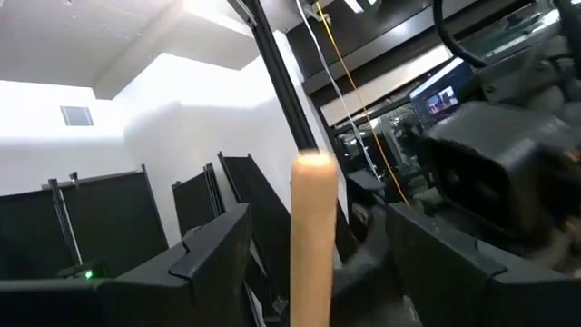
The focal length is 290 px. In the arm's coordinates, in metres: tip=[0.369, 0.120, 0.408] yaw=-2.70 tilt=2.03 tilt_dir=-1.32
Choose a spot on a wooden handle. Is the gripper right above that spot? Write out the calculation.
Wooden handle: pixel (315, 175)
Where the gripper would land: (329, 227)
Offset right in the image ~ 0.002 m
Offset up in the image ~ -0.011 m, ignoring height (the point only appears above the landing spot because of the viewpoint)
Image right, in the arm's axes = (cos(yaw), sin(yaw)) = (cos(-2.70), sin(-2.70)) = (-0.904, -0.427)
Image up, in the arm's axes = (-sin(yaw), cos(yaw)) = (0.427, -0.904)
Move = offset right * image right + offset up * image up = 0.002 * (-0.904, -0.427) + (-0.011) * (0.427, -0.904) = (-0.007, 0.009) m
Target = tip + move = (0.369, 0.120) + (-0.007, 0.009) = (0.362, 0.129) m
Length of the move = sqrt((-0.007)**2 + 0.009**2) = 0.011 m
Lined up (within 0.02 m)? 0.011 < 0.02, so yes
